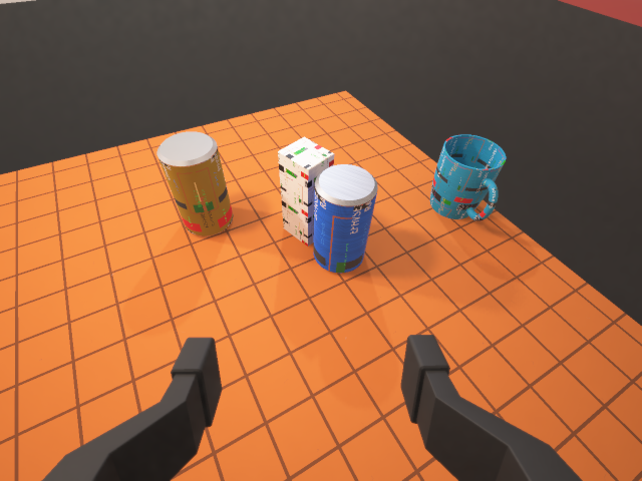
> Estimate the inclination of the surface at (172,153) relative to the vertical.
about 89°
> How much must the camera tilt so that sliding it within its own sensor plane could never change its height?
about 41°
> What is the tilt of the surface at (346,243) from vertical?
about 0°
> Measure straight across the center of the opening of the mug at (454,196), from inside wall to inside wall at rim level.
about 3 inches
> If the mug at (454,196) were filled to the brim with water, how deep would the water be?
about 3 inches
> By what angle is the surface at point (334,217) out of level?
about 90°
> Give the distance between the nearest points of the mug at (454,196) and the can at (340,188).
about 5 inches
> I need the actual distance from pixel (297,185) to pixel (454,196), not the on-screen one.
about 9 inches
